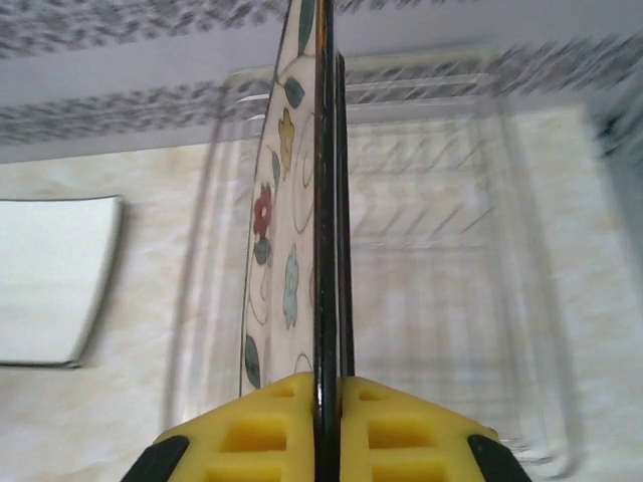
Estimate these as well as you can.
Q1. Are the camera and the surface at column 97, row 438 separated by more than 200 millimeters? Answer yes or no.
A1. yes

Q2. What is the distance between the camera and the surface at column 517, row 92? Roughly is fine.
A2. The distance between the camera and the surface at column 517, row 92 comes out to 479 millimeters.

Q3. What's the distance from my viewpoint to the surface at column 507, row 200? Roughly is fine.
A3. Measured from the camera, the surface at column 507, row 200 is 468 millimeters away.

